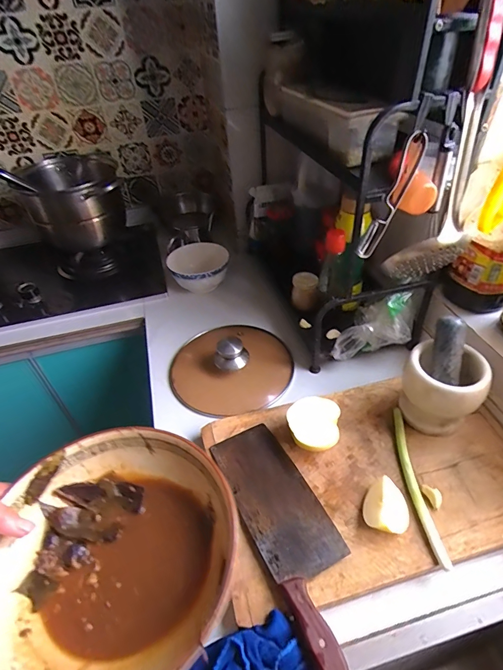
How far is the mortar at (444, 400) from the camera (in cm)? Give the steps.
Endpoints: (432, 339), (432, 435)
Real size ~ 14.6 cm
Size in pixels = 435 - 339 = 96 px
Focal length ~ 370 px
Distance = focal length * real size / size in pixels = 370 * 14.6 / 96 = 56.3 cm
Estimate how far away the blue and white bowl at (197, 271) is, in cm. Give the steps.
Endpoints: (165, 264), (228, 264)
Real size ~ 16.0 cm
Size in pixels = 228 - 165 = 63 px
Distance = focal length * real size / size in pixels = 370 * 16.0 / 63 = 94.0 cm
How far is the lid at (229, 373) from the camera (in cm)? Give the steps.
Endpoints: (168, 372), (294, 372)
Real size ~ 25.4 cm
Size in pixels = 294 - 168 = 126 px
Distance = focal length * real size / size in pixels = 370 * 25.4 / 126 = 74.6 cm
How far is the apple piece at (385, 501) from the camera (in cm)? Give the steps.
Endpoints: (386, 475), (386, 532)
Real size ~ 7.5 cm
Size in pixels = 532 - 475 = 57 px
Distance = focal length * real size / size in pixels = 370 * 7.5 / 57 = 48.7 cm
